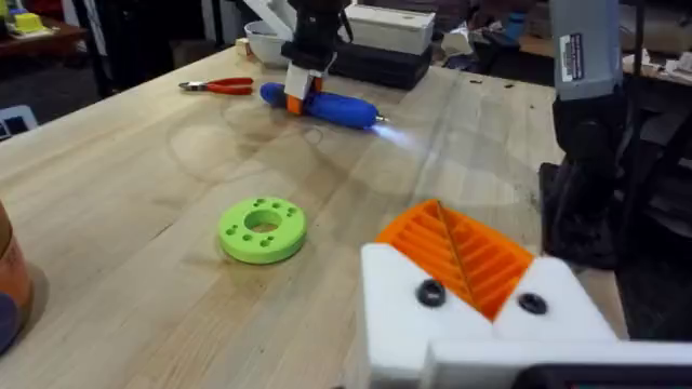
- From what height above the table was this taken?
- ~0.282 m
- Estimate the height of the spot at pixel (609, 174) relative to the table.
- ~0.078 m
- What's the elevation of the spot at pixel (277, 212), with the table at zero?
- ~0.020 m
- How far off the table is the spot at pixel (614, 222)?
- ~0.018 m
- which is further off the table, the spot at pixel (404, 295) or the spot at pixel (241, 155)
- The spot at pixel (404, 295)
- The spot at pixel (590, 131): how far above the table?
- ~0.121 m
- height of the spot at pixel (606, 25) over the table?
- ~0.212 m
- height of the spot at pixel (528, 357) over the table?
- ~0.226 m
